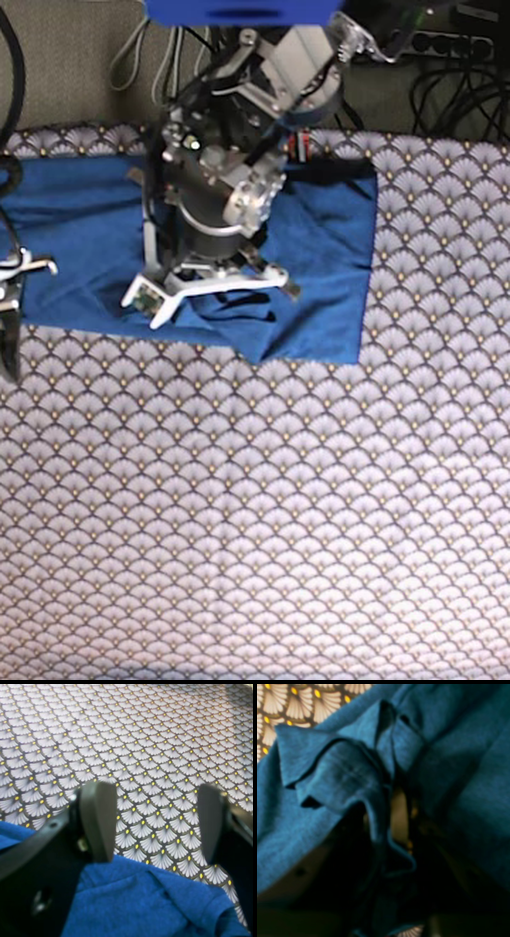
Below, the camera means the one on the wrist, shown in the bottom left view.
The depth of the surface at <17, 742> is 14.8 inches.
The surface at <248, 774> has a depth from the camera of 13.7 inches.
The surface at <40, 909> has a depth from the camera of 2.8 inches.
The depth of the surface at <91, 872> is 9.8 inches.
